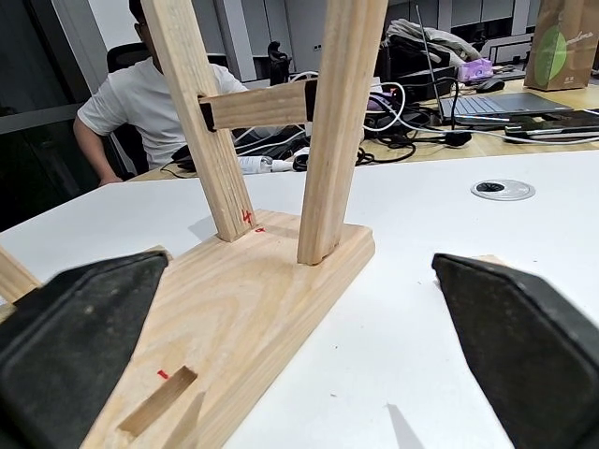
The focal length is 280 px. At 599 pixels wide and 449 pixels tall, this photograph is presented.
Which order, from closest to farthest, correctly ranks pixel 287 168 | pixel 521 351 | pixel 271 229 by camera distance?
pixel 521 351 → pixel 271 229 → pixel 287 168

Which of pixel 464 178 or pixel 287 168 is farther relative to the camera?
pixel 287 168

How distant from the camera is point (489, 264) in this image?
0.242 ft

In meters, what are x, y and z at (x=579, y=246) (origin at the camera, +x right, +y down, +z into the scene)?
(0.216, 0.004, 0.217)

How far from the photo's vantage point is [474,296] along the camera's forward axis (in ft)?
0.240

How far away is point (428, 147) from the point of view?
539 mm

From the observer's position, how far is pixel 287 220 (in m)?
0.284

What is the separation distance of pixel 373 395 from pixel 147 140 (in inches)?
53.20

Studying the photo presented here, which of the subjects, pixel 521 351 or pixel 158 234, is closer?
pixel 521 351

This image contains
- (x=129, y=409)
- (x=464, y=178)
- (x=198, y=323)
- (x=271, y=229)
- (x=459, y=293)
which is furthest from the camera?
(x=464, y=178)

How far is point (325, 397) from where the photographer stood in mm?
150

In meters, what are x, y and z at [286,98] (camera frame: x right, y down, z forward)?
(-0.008, -0.093, 0.186)

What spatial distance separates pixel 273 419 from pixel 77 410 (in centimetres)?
11.0

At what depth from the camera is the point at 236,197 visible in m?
0.263

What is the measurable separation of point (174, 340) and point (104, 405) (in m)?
0.108

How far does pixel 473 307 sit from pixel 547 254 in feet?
0.662

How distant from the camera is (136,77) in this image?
1080 millimetres

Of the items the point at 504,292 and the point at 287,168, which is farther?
the point at 287,168

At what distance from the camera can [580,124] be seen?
45.8cm

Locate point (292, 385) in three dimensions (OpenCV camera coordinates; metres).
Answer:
(-0.004, 0.081, 0.159)

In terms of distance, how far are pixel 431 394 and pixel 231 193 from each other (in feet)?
0.693

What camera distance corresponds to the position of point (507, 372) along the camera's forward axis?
62 mm
